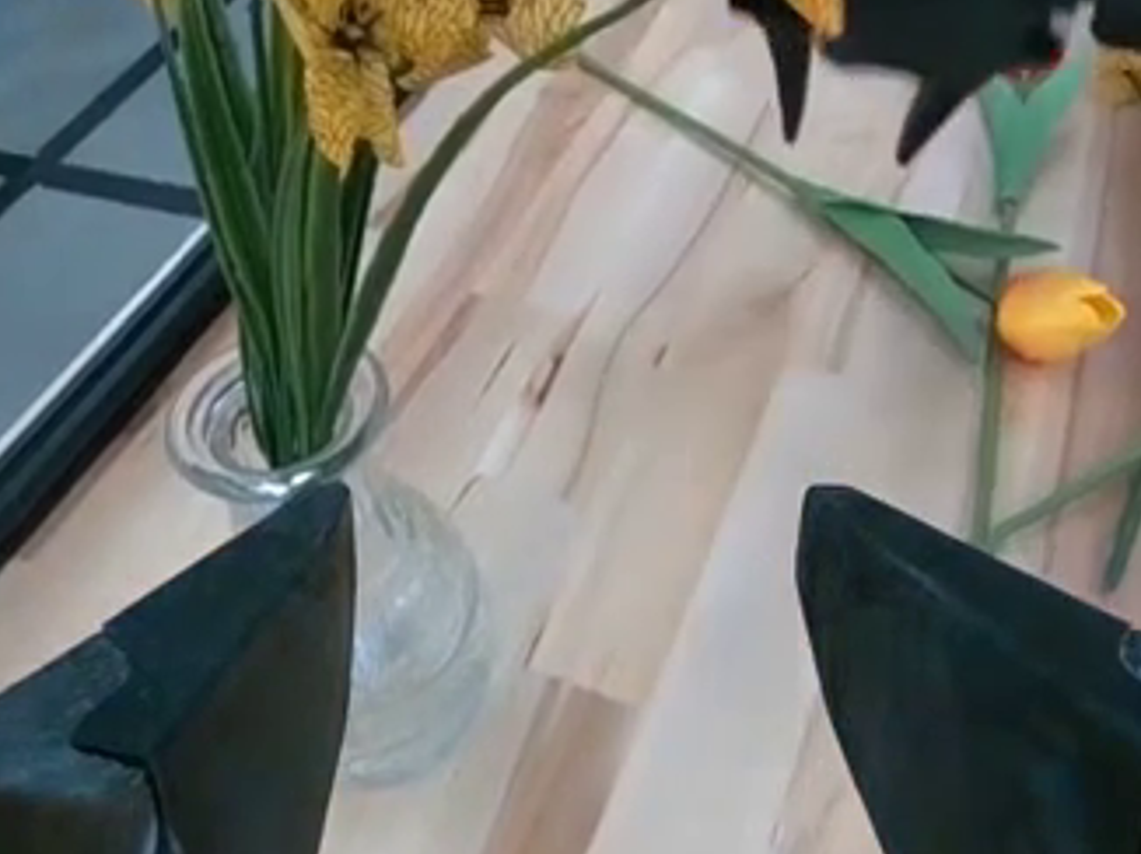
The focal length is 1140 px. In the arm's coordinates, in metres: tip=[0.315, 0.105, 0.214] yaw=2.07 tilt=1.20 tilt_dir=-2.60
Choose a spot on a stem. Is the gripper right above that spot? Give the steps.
Stem: pixel (1097, 477)
Going straight down, the gripper lands: below the image
Gap right in the image ≈ 0.171 m
Gap up in the image ≈ 0.178 m
Image right, in the arm's axes = (cos(yaw), sin(yaw)) = (cos(2.07), sin(2.07)) = (-0.479, 0.878)
Image up, in the arm's axes = (-sin(yaw), cos(yaw)) = (-0.878, -0.479)
Move = gap right * image right + gap up * image up = 0.171 * (-0.479, 0.878) + 0.178 * (-0.878, -0.479) = (-0.238, 0.065) m
New position = tip + move = (0.315, 0.105) + (-0.238, 0.065) = (0.077, 0.170) m
Distance to move = sqrt((-0.238)^2 + 0.065^2) = 0.247 m
Lined up (within 0.02 m)? 0.247 >= 0.02, so no
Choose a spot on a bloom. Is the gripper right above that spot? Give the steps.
Bloom: pixel (1058, 302)
Going straight down, the gripper lands: below the image
Gap right in the image ≈ 0.173 m
Gap up in the image ≈ 0.234 m
Image right, in the arm's axes = (cos(yaw), sin(yaw)) = (cos(2.07), sin(2.07)) = (-0.479, 0.878)
Image up, in the arm's axes = (-sin(yaw), cos(yaw)) = (-0.878, -0.479)
Move = gap right * image right + gap up * image up = 0.173 * (-0.479, 0.878) + 0.234 * (-0.878, -0.479) = (-0.288, 0.040) m
New position = tip + move = (0.315, 0.105) + (-0.288, 0.040) = (0.027, 0.145) m
Distance to move = sqrt((-0.288)^2 + 0.040^2) = 0.291 m
Lined up (within 0.02 m)? 0.291 >= 0.02, so no
